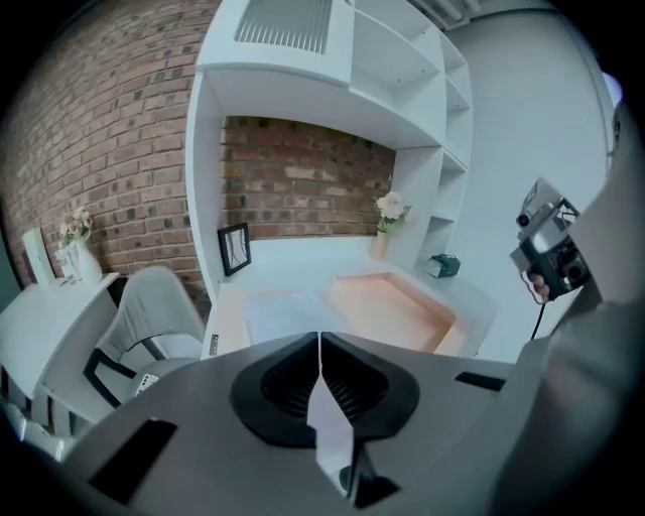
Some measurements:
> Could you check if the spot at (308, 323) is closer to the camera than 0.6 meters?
Yes.
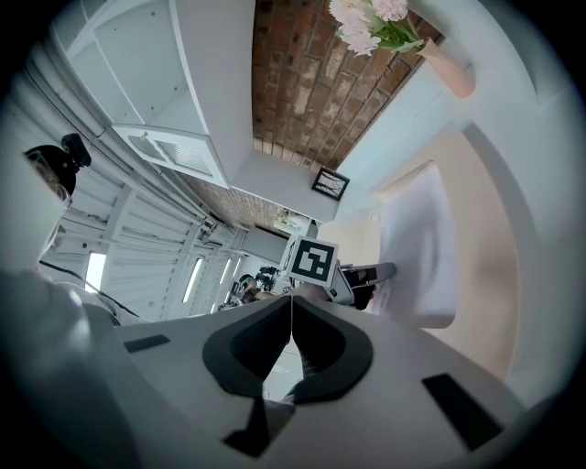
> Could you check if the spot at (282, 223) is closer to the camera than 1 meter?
No.
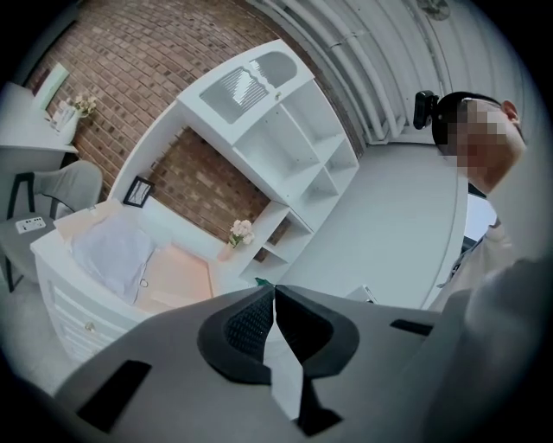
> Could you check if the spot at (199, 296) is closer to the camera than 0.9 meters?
Yes.
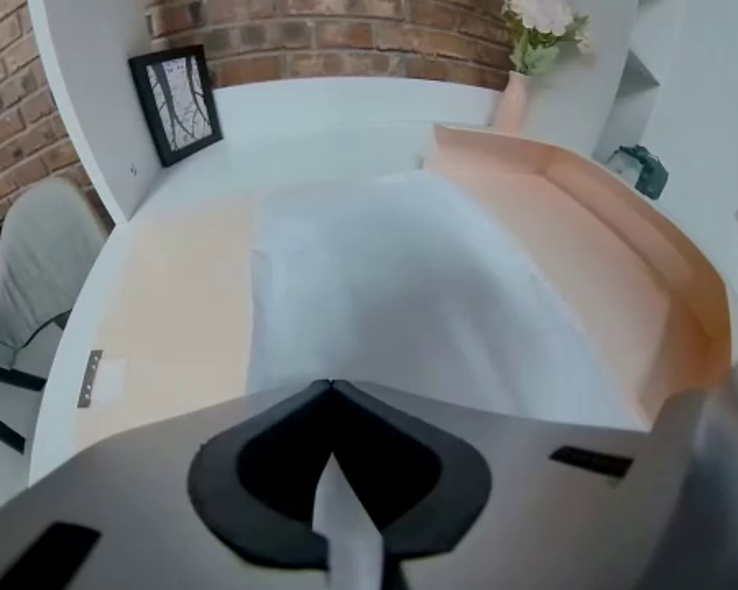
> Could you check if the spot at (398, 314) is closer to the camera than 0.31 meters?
Yes.
